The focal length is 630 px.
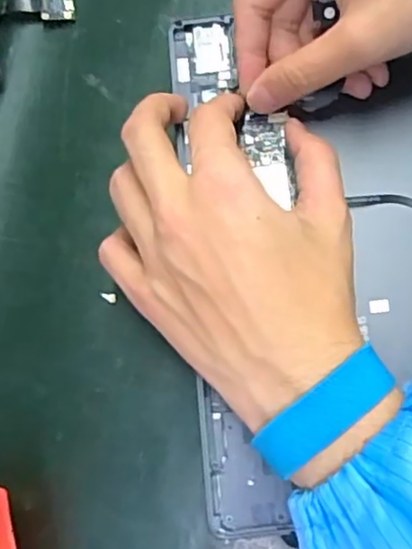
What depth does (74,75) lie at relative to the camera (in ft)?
1.21

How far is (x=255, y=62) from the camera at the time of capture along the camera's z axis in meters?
0.30

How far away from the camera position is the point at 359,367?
23.5 cm

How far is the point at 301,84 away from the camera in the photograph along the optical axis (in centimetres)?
28.8

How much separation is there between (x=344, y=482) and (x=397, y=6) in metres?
0.20

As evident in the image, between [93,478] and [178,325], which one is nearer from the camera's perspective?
[178,325]

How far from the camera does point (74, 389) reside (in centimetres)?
32.5

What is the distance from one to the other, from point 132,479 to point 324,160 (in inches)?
6.86

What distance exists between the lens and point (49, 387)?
32.8 centimetres

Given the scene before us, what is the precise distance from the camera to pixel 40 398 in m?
0.33

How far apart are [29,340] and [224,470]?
12.3cm

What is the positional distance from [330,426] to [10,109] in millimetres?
253

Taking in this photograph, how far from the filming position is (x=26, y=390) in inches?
12.97

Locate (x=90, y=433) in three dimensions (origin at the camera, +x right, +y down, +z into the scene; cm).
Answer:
(-5.5, 7.6, 31.8)

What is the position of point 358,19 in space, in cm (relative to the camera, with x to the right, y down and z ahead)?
(6.7, -11.2, 26.6)

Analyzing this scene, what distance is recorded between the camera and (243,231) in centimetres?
24.1

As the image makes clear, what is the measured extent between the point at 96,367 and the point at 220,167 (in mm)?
133

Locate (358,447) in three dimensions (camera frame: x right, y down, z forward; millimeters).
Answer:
(55, 61, 226)

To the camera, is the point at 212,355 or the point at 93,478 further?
the point at 93,478

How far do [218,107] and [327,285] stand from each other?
95 millimetres
